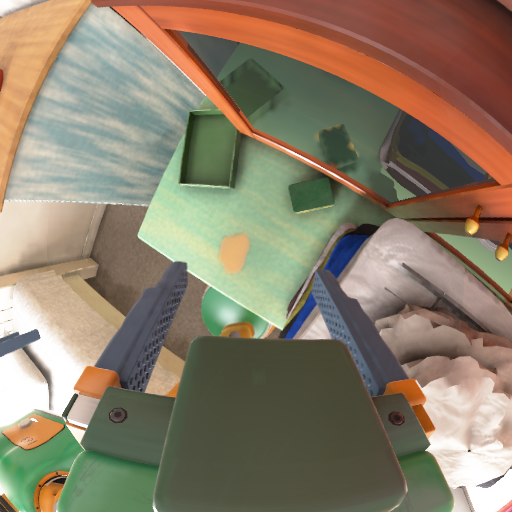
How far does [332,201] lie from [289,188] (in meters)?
0.099

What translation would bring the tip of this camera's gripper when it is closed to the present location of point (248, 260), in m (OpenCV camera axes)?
(-0.015, -0.003, 0.480)

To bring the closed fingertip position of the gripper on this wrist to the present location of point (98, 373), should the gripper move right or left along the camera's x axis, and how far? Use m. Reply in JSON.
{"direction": "left", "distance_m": 0.046}

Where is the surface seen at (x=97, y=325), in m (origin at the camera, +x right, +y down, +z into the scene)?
(-0.778, 0.341, 1.115)

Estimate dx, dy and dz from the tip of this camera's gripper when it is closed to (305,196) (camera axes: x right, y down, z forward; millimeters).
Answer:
(112, -144, 399)

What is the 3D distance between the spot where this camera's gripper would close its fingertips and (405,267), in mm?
170

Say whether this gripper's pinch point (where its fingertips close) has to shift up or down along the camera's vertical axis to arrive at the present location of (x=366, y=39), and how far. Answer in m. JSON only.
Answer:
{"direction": "up", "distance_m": 0.127}

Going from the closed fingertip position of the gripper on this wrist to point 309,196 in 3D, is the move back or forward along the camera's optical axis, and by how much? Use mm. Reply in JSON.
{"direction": "forward", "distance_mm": 397}

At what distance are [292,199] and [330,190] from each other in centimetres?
8.7

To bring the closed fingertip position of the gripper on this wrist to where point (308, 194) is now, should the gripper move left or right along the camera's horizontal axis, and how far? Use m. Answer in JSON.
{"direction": "right", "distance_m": 0.118}

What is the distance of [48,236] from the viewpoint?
123.6 centimetres

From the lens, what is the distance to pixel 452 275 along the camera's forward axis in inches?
9.22

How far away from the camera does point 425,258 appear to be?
238 millimetres

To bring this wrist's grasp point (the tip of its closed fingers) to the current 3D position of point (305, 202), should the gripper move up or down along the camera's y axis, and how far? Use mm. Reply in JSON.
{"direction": "up", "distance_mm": 131}

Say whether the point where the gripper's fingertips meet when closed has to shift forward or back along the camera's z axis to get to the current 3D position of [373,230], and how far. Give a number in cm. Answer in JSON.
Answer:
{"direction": "forward", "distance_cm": 19.7}

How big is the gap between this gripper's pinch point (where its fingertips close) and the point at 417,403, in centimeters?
12.1

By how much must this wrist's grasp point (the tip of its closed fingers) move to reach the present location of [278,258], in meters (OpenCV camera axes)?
(0.057, -0.008, 0.463)

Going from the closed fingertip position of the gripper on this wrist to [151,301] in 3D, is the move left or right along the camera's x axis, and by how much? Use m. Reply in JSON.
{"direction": "left", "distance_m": 0.045}

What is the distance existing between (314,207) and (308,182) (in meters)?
0.057

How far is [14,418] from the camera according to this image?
1250mm
